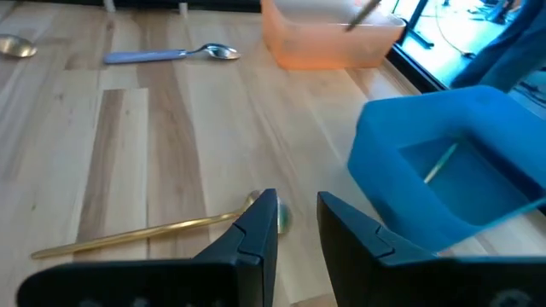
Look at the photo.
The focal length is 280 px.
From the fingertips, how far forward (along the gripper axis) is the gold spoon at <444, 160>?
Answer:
18.5 cm in the pointing direction.
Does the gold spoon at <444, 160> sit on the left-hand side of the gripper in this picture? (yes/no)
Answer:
No
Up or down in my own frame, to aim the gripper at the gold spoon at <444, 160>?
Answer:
Move down.
